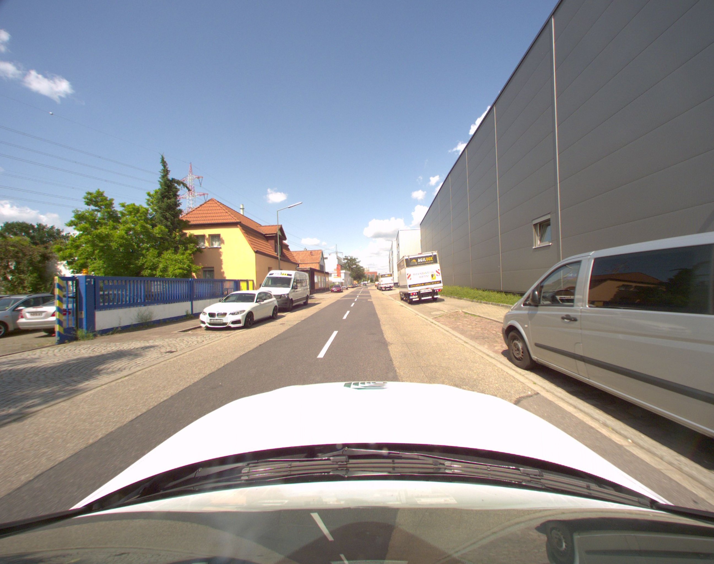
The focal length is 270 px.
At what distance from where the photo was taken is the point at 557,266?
373cm

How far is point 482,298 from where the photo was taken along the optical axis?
1514 centimetres

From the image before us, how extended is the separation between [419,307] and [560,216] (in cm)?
833

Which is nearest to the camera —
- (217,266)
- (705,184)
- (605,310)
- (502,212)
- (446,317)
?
(605,310)

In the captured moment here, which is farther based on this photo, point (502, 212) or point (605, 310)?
point (502, 212)

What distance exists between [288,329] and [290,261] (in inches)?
802

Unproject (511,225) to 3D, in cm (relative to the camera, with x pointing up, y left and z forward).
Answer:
(267, -743, 1328)

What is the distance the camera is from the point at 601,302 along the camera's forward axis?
3.09 metres

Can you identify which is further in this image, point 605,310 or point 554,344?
point 554,344

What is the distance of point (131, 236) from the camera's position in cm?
1509

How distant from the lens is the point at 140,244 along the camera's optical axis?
51.5 feet

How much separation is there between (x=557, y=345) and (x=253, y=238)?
21.5 meters

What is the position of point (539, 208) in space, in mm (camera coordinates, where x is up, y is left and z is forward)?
(2871, -7222, 10877)

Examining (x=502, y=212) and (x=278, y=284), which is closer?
(x=502, y=212)

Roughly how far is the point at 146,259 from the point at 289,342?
12.8 meters

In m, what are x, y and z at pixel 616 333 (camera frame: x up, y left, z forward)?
(-0.54, -2.58, 2.72)

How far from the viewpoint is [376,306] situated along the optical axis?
17728 mm

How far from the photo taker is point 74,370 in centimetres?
533

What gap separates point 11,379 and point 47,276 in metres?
19.9

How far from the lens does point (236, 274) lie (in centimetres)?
1961

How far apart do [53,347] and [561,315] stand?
11745 millimetres

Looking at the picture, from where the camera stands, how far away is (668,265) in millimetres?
3106

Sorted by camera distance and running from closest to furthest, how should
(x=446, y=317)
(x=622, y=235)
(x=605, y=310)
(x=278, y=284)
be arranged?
1. (x=605, y=310)
2. (x=622, y=235)
3. (x=446, y=317)
4. (x=278, y=284)
